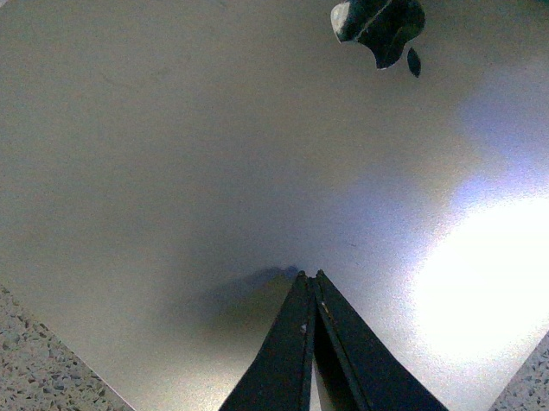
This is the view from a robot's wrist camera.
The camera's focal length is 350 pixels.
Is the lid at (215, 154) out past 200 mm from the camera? no
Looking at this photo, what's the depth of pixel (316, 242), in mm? 108
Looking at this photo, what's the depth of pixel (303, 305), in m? 0.081
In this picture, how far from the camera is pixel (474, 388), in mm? 107
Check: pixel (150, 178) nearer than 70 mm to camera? no
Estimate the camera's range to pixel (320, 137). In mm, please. 110
